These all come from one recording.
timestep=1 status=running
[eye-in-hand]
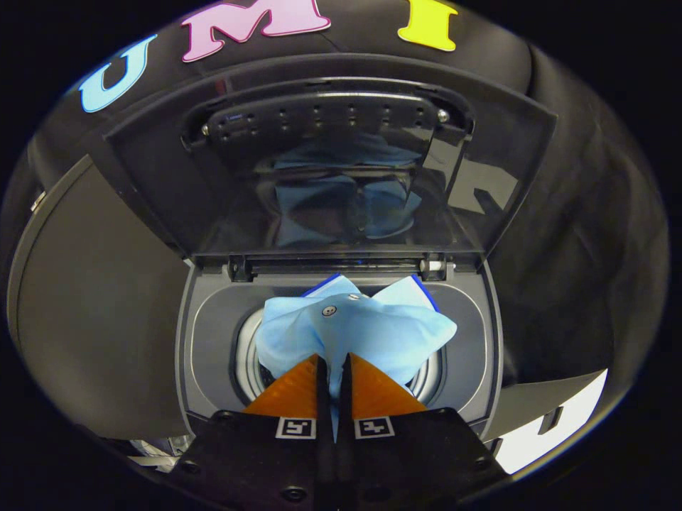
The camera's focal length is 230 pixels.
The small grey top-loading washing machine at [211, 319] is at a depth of nine inches.
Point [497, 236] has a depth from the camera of eight inches.
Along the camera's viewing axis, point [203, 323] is nine inches out.
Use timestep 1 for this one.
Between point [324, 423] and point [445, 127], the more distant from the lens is point [445, 127].
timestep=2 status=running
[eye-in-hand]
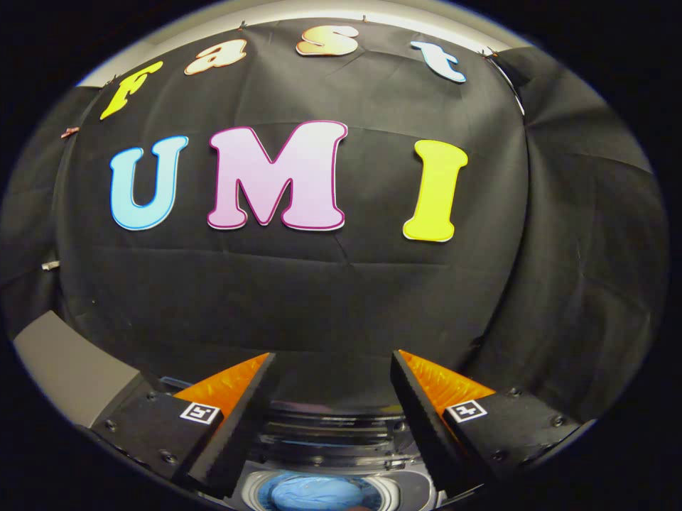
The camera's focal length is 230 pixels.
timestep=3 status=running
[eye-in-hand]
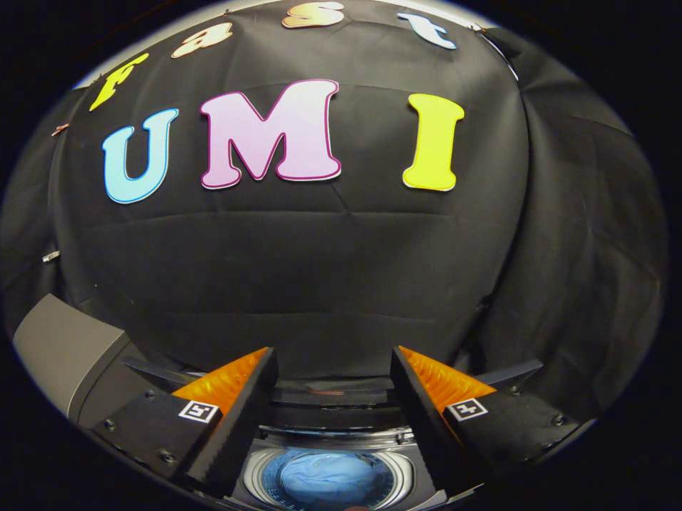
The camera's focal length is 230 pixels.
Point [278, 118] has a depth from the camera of eighteen inches.
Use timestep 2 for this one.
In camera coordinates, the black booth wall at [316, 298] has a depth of twenty-four inches.
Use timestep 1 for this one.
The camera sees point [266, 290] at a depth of ten inches.
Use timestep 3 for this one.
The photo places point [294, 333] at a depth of twenty-seven inches.
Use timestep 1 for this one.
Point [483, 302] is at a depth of nine inches.
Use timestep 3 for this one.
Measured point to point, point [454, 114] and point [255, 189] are twenty-three inches apart.
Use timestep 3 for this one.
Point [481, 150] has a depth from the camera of twenty inches.
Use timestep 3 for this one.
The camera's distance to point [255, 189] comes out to twenty-one inches.
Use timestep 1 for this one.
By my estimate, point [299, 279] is ten inches from the camera.
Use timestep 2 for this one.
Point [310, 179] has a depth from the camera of twenty-one inches.
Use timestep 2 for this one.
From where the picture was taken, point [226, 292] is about twenty-three inches away.
